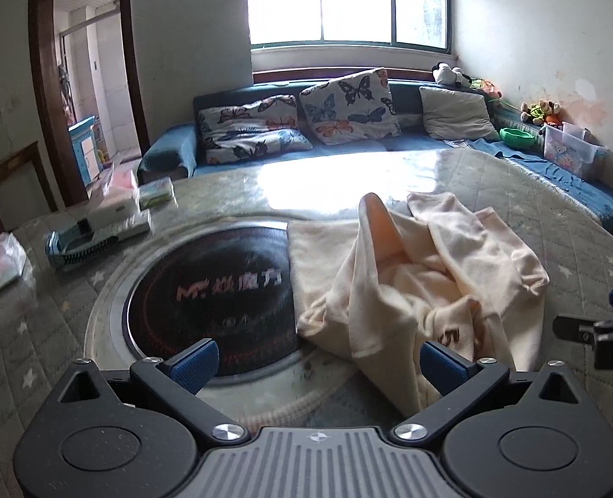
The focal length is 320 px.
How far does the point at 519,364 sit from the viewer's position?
19.2 centimetres

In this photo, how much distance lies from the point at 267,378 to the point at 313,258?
0.152m

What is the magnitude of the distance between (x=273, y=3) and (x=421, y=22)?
1461mm

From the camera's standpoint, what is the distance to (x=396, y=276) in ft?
0.881

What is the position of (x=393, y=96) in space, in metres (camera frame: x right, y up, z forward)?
(0.596, 1.082, 1.957)

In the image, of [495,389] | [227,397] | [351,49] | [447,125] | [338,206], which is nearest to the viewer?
[495,389]

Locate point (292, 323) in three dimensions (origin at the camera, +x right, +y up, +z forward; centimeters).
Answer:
(-1.3, -6.4, 26.9)

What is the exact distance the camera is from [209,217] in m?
0.443

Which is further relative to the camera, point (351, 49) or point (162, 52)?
point (351, 49)

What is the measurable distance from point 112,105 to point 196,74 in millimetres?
2617

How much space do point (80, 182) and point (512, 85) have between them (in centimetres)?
367.9

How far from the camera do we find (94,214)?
1.342 ft

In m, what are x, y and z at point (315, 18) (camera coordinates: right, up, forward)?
(0.058, 2.082, 2.269)

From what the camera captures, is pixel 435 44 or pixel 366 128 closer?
pixel 366 128

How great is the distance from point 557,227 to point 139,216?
65.3 centimetres

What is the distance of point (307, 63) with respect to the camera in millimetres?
2367

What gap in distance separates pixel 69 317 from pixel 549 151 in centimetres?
238.3

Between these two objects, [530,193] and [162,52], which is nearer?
[530,193]

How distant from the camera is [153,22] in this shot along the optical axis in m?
1.469

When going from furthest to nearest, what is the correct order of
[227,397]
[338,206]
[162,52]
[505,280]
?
[162,52] → [338,206] → [505,280] → [227,397]

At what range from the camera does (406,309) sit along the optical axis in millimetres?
179

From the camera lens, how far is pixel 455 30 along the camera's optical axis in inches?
93.09

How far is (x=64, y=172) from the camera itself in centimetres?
184.6
